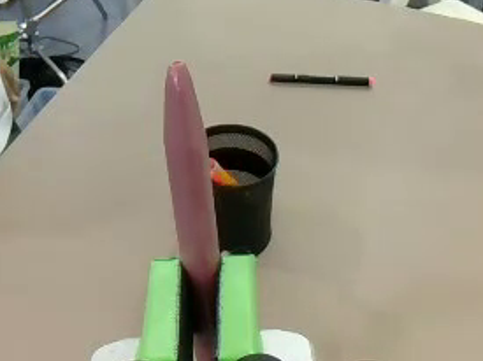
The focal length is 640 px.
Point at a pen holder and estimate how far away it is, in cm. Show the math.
Pixel: (245, 151)
Endpoints: (240, 127), (253, 252)
Size in pixels = √((253 − 240)² + (252 − 127)²) = 126 px
Actual size ≈ 11.7 cm
Distance from the camera = focal length × actual size ÷ size in pixels = 640 × 11.7 ÷ 126 = 59.4 cm
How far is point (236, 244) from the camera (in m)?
0.569
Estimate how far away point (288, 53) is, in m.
0.866
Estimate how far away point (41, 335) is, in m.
0.519
